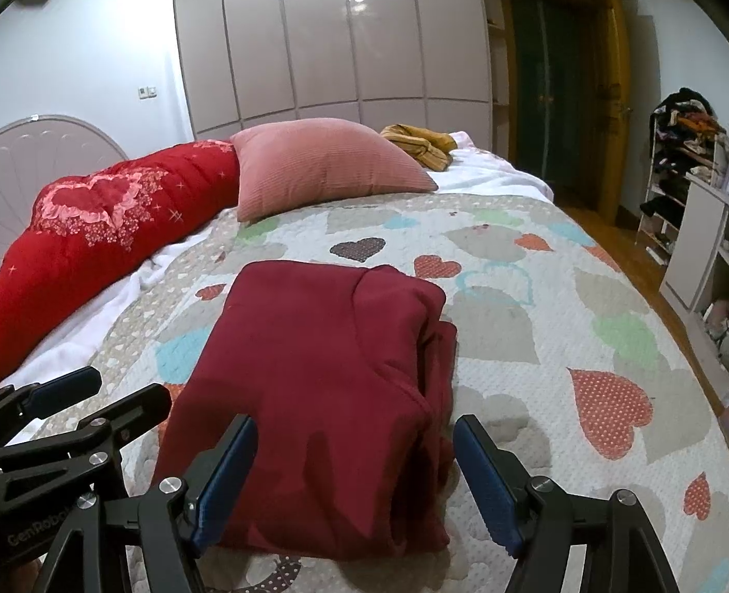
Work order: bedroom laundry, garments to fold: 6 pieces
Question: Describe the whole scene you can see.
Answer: You are in a bedroom, facing a bed with a padded headboard and a heart-patterned cover. A folded dark red cloth lies between the gripper's jaws, with red and pink pillows behind it. On the right, a rack piled with clothes stands near a pale cabinet and an open doorway.

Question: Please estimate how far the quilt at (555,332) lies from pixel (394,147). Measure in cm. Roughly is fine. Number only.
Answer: 53

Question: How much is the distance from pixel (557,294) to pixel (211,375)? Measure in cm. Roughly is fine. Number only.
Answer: 37

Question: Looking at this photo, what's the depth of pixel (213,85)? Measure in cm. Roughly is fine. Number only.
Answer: 173

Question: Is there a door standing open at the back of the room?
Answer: Yes, a wooden door stands open at the back of the room.

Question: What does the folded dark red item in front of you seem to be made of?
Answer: It seems to be made of soft fabric.

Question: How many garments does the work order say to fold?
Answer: 6 pieces

